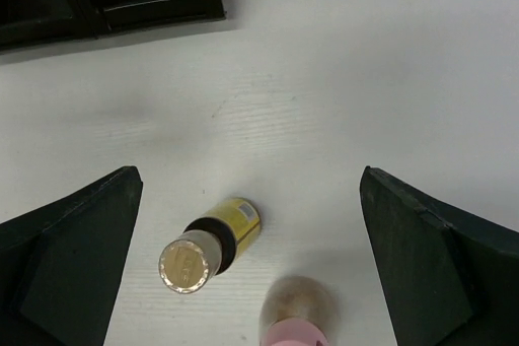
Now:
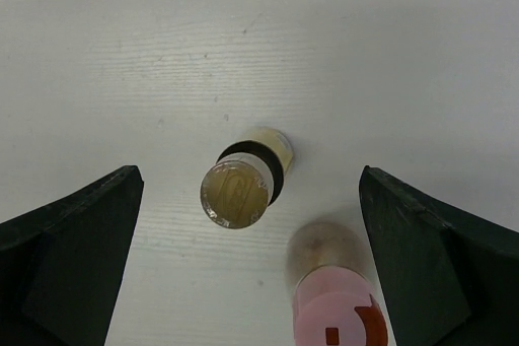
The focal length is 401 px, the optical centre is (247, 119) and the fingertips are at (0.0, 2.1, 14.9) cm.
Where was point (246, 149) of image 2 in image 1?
[201, 226]
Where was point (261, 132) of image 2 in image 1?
[226, 204]
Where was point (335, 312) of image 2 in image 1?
out of view
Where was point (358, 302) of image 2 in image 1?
out of view
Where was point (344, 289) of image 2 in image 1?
[295, 338]
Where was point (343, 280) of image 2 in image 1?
[300, 331]
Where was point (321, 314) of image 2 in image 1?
out of view
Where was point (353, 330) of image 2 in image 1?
out of view
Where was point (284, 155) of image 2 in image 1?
[241, 225]
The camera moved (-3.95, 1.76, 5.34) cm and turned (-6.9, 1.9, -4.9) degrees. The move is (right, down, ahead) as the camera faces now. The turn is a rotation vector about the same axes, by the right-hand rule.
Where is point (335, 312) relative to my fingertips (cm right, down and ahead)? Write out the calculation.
Same point in image 1: out of view, so can't triangulate
Depth ~ 19.9 cm
Right of the camera = (x - centre x) * depth / focal length = (335 - 247) * 19.9 / 401 = 4.4 cm
Down from the camera = (y - centre y) * depth / focal length = (312 - 119) * 19.9 / 401 = 9.6 cm
From the fingertips = (right, down, depth) - fingertips = (4.4, 9.6, 19.9) - (0.0, 2.1, 14.9) = (4.4, 7.5, 5.0) cm
Between the fingers? no
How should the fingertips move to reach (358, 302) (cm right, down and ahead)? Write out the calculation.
Same point in image 1: out of view, so can't triangulate
Depth ~ 19.8 cm
Right of the camera ~ 5.5 cm
Down from the camera ~ 9.2 cm
From the fingertips = (right, down, depth) - fingertips = (5.5, 9.2, 19.8) - (0.0, 2.1, 14.9) = (5.5, 7.1, 4.9) cm
Between the fingers? no
